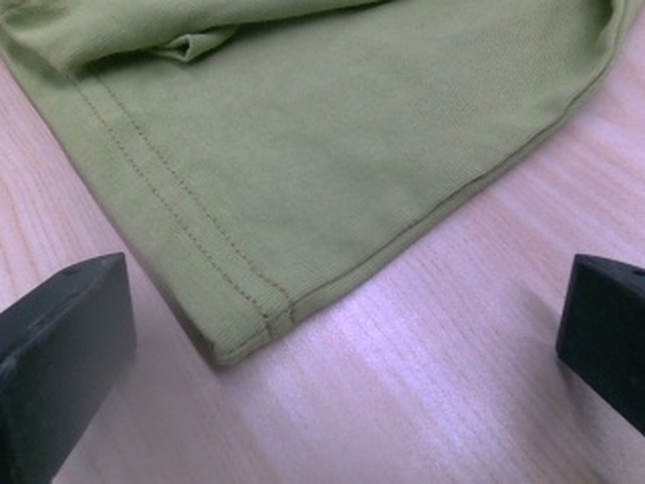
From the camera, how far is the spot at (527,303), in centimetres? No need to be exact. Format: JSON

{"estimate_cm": 10}

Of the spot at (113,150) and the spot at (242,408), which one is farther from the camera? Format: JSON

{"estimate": "spot at (113,150)"}

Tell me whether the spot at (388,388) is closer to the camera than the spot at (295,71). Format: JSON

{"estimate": true}

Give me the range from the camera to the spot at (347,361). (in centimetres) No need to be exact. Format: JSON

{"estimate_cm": 10}

